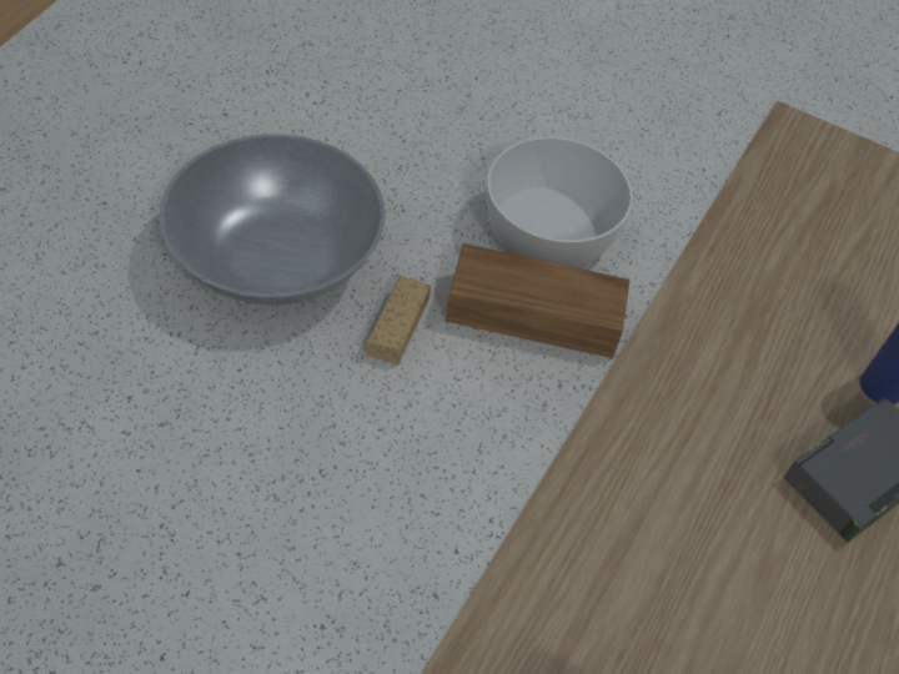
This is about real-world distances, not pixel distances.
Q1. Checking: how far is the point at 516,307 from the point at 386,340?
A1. ~8.3 cm

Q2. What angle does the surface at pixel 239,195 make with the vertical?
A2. ~46 degrees

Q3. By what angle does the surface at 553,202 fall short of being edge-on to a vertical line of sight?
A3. ~90 degrees

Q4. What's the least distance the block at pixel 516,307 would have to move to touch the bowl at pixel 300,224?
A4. ~5.1 cm

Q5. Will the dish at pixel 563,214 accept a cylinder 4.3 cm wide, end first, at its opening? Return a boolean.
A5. True

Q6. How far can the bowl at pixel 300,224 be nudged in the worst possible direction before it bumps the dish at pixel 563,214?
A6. ~7.0 cm

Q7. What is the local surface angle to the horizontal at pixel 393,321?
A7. ~0 degrees

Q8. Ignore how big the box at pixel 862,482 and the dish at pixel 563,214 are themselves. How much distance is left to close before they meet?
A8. ~18.2 cm

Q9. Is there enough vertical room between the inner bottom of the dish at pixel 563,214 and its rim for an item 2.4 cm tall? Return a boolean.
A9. True

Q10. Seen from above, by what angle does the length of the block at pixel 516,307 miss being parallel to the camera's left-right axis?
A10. ~12 degrees

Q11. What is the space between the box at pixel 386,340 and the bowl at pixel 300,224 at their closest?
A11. ~2.5 cm

